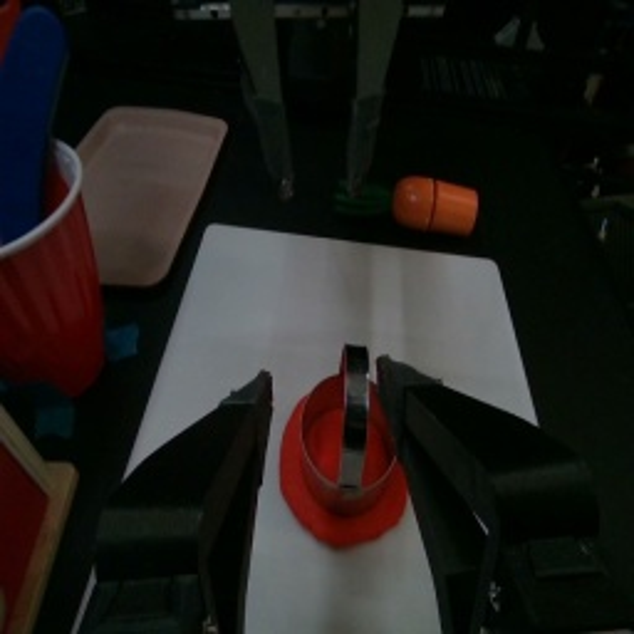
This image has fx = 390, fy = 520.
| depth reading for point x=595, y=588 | 66 mm |
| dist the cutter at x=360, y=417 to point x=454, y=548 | 70 mm |
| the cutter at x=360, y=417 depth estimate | 170 mm |
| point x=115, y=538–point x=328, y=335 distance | 228 mm |
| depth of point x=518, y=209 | 388 mm |
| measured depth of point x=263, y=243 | 343 mm |
